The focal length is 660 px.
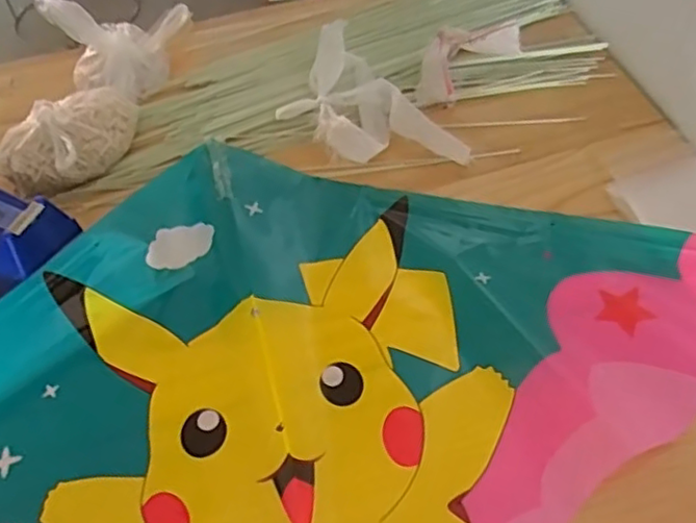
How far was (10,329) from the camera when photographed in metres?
0.526

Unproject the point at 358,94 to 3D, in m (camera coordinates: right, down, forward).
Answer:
(0.011, -0.174, 0.691)

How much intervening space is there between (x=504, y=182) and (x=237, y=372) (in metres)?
0.306

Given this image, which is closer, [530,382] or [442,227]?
[530,382]

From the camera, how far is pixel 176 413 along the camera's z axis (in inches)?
19.90

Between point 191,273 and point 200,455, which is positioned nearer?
point 200,455

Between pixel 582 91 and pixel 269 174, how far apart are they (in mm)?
338

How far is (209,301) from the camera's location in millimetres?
568

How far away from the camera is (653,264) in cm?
55.3

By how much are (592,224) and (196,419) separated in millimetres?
374

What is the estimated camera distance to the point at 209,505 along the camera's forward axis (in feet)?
1.506

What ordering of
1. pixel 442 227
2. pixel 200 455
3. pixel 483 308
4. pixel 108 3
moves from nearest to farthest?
pixel 200 455
pixel 483 308
pixel 442 227
pixel 108 3

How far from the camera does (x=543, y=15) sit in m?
0.783

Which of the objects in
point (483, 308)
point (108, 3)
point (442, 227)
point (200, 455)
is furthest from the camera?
point (108, 3)

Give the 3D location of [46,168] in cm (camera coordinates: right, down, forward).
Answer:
(-29.4, -9.1, 64.6)

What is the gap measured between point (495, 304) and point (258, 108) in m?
0.342

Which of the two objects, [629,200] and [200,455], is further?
[629,200]

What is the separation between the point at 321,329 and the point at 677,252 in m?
0.305

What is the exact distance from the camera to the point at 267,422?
487 mm

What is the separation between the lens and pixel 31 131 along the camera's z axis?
658 mm

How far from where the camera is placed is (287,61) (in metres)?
0.752

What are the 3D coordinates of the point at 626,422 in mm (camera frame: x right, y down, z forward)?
(195, 112, 463)

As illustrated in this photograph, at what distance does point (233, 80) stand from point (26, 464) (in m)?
0.452
